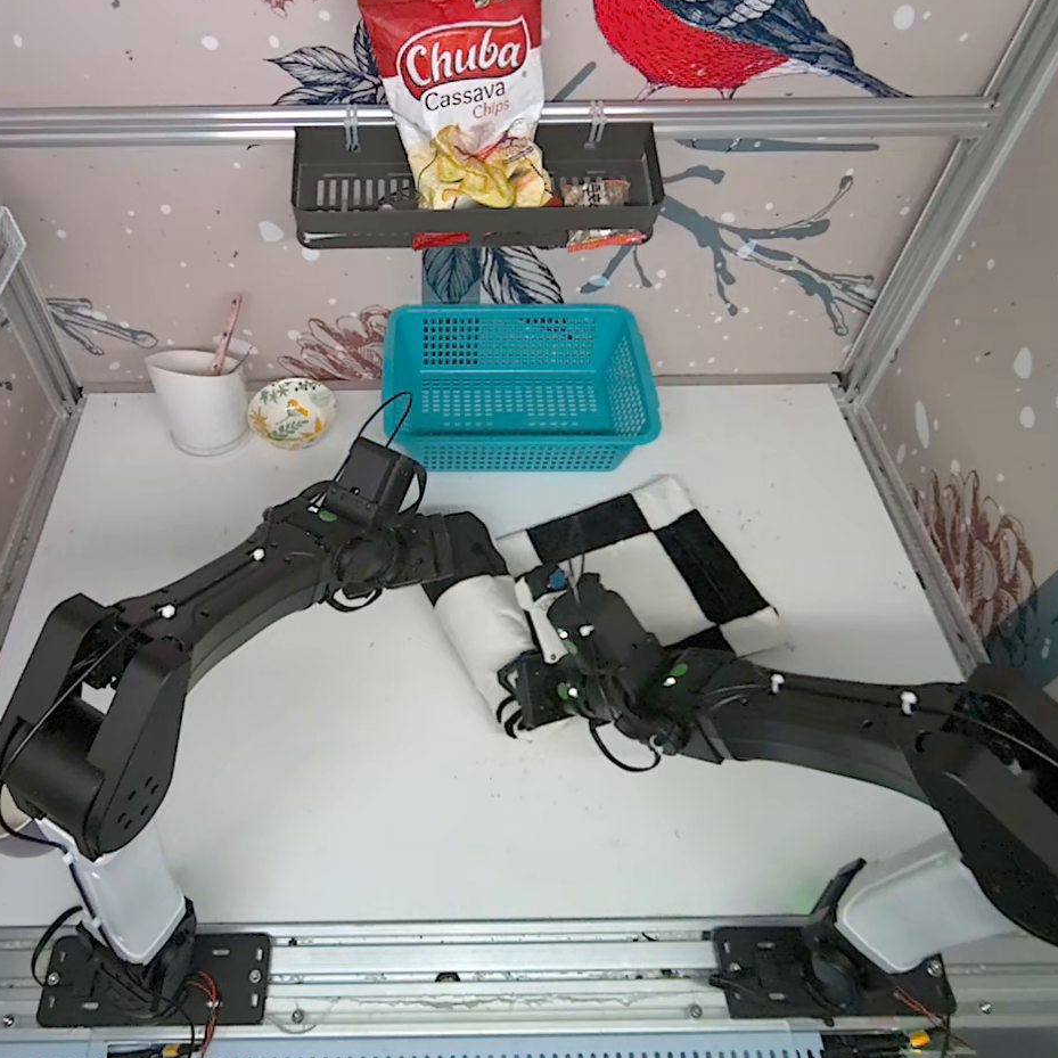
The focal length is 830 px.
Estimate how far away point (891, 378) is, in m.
1.212
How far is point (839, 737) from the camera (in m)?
0.528
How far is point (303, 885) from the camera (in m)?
0.821
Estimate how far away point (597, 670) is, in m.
0.707
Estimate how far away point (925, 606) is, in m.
1.001
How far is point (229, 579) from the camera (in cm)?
57.2
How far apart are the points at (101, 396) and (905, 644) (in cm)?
112.9
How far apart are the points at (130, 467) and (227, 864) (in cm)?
54.9
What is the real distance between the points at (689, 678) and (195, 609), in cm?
39.5
